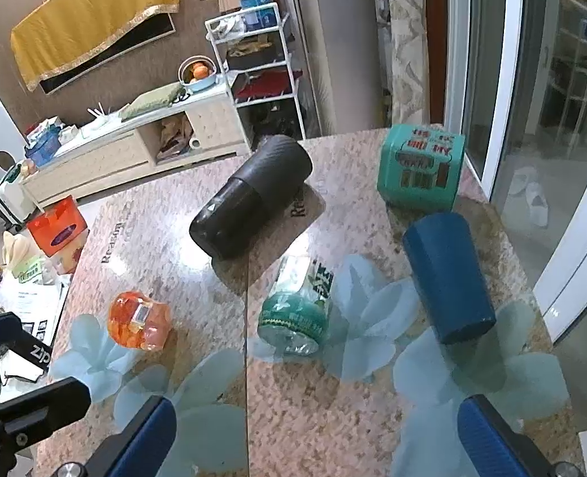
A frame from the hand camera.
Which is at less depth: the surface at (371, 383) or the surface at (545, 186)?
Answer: The surface at (371, 383)
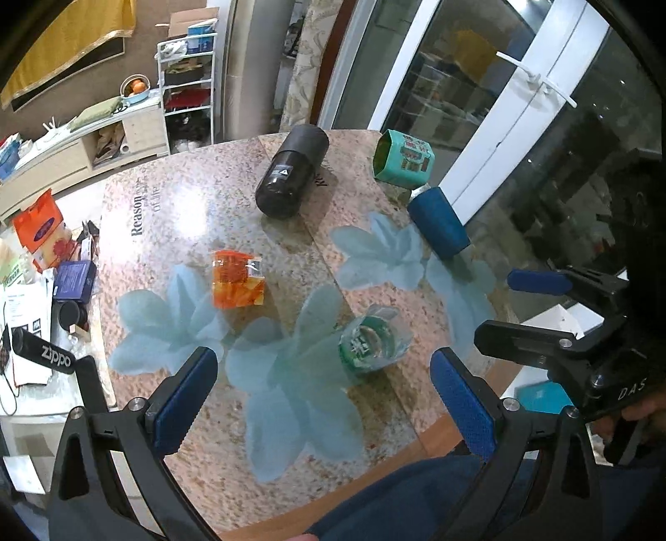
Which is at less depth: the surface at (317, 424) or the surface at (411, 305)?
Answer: The surface at (317, 424)
